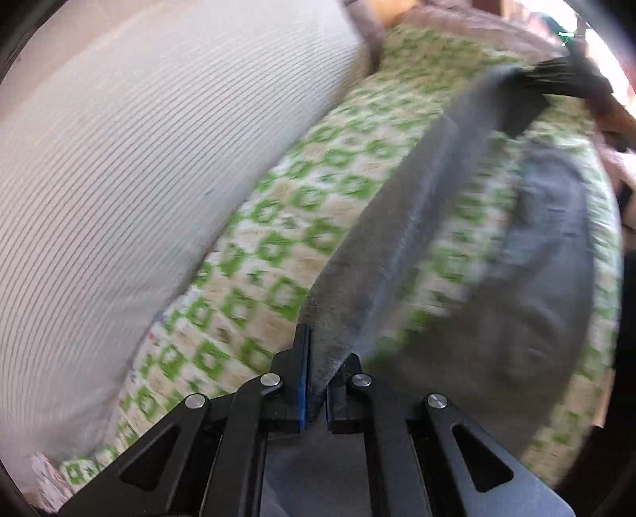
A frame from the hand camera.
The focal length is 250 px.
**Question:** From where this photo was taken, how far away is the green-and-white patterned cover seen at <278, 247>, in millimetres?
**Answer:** 295 mm

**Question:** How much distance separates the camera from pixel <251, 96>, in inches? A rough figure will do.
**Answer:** 12 in

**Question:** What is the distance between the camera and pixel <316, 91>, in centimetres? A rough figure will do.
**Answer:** 40 cm

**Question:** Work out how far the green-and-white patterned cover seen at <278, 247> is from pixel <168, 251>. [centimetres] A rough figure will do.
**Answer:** 17 cm

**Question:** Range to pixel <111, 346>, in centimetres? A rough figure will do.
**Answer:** 27 cm

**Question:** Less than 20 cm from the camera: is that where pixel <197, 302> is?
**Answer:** nope

